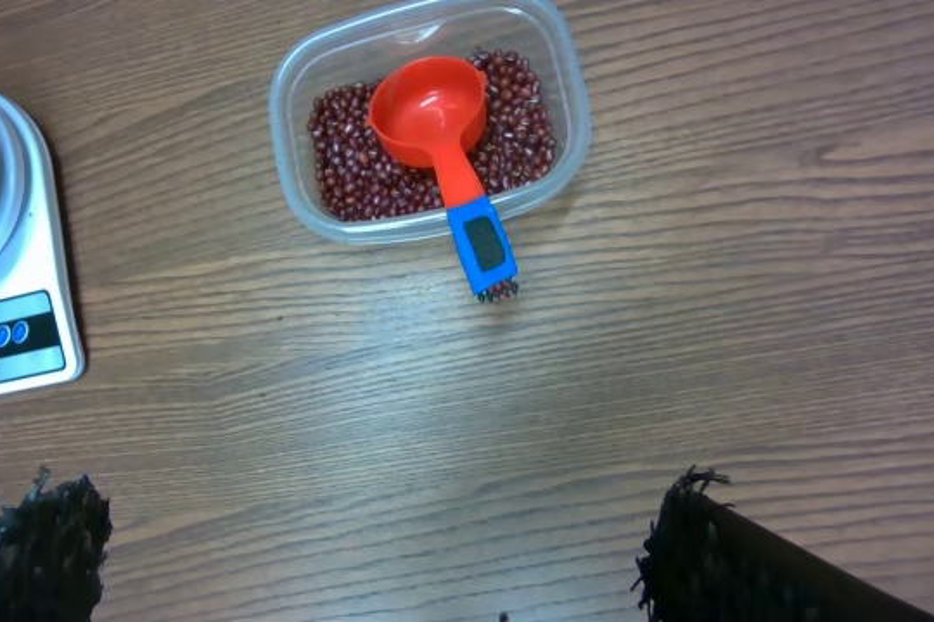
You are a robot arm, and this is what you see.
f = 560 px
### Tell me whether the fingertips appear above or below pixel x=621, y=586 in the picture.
above

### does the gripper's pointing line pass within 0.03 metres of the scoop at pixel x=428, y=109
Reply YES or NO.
NO

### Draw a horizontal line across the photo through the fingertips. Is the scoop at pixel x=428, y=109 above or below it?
above

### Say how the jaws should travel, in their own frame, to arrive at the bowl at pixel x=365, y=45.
left: 13 millimetres, up: 75 millimetres, forward: 262 millimetres

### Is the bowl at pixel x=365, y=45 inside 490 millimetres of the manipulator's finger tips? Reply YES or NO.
YES

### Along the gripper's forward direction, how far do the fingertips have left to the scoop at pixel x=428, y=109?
approximately 279 millimetres

